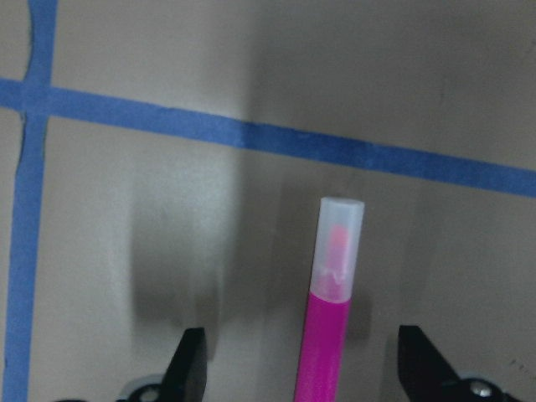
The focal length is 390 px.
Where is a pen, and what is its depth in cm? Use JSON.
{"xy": [341, 213], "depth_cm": 14.0}
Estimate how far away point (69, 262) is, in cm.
14.6
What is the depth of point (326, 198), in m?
0.144
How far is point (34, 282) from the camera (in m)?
0.147
